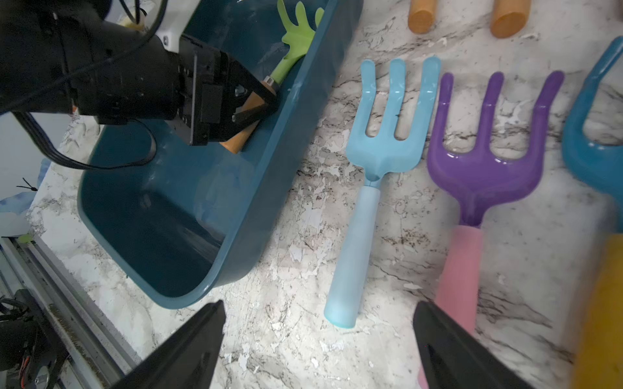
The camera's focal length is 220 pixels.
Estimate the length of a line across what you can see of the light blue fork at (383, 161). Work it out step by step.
Actual size ≈ 19.7 cm
Edges: (355, 322), (402, 60)
Size in pixels = √((402 − 355)² + (322 − 60)²) = 266 px
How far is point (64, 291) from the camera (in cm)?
35.0
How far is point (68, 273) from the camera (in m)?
0.355
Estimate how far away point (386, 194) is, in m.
0.189
